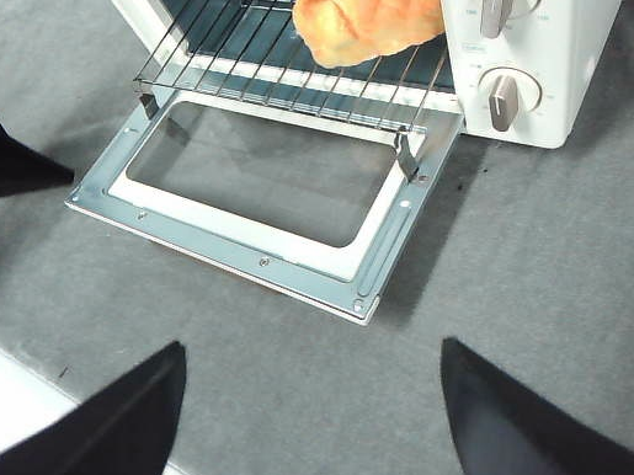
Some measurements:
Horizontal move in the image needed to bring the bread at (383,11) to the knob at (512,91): right.
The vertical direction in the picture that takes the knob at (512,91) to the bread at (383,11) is up.
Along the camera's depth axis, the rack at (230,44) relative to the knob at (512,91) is farther.
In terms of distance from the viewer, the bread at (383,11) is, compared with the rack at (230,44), closer.
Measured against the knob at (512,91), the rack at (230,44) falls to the left in the image.
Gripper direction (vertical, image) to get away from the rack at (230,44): down.
